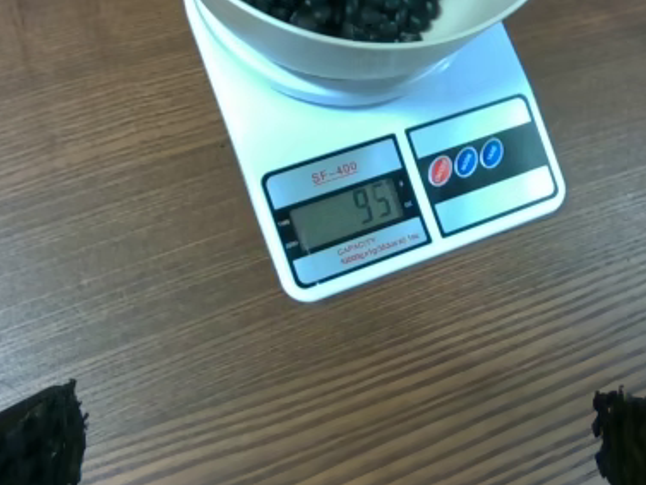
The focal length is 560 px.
**Question:** How far does the camera sit from the spot at pixel <221, 38>? Roughly is fine. Spell it out.
**Answer:** Twenty-five centimetres

**Question:** For this image, is the camera closer to the spot at pixel <245, 461> or not, when compared with the spot at pixel <542, 57>? True or false?
**Answer:** True

**Question:** Distance from the display seen at <350, 209> to the scale seen at <490, 196>? Roughly is fine. Spell it out.
**Answer:** Seven centimetres

**Question:** How far apart are the spot at pixel <263, 386> and the spot at pixel <2, 371> in real space, point to point? Roughly is fine. Spell it out.
**Answer:** Eleven centimetres

**Question:** Range to the scale seen at <490, 196>? Roughly is fine. Spell it out.
**Answer:** Twenty-seven centimetres

**Question:** distance from camera to the display seen at <350, 209>? Roughly is fine. Spell it out.
**Answer:** Twenty-six centimetres

